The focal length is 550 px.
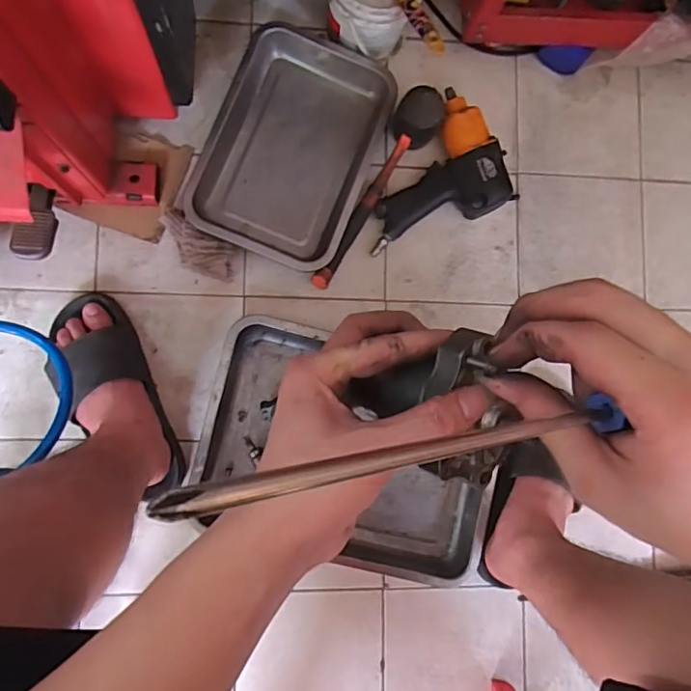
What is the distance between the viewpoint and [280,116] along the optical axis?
2.613ft

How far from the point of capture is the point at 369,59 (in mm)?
777

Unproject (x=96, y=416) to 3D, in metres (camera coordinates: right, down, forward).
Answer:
(-0.303, 0.086, 0.664)

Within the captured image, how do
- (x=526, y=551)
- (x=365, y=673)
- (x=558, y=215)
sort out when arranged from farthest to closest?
(x=558, y=215), (x=365, y=673), (x=526, y=551)

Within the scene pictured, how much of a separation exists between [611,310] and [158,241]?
2.209 ft

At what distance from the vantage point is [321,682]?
73.9 cm

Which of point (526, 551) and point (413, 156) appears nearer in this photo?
point (526, 551)

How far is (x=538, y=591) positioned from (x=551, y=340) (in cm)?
48.6

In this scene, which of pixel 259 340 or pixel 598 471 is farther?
pixel 259 340

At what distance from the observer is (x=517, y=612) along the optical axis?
2.573ft

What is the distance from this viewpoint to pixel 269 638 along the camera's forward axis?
29.07 inches

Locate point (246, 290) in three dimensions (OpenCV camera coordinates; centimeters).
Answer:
(-14.1, -7.8, 77.8)

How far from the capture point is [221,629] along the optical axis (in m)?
0.23

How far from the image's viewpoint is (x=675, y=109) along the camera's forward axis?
0.88 m

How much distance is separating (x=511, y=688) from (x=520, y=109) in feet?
2.79

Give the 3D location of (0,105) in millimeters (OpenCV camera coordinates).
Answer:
(-291, -202, 461)

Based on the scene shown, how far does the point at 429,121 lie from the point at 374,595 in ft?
2.12

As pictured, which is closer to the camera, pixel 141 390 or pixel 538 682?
pixel 141 390

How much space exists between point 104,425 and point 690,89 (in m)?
1.01

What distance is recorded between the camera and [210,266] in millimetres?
736

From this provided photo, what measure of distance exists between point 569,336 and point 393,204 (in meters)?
0.62

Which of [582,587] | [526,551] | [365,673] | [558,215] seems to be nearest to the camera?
[582,587]

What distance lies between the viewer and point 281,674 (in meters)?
0.73
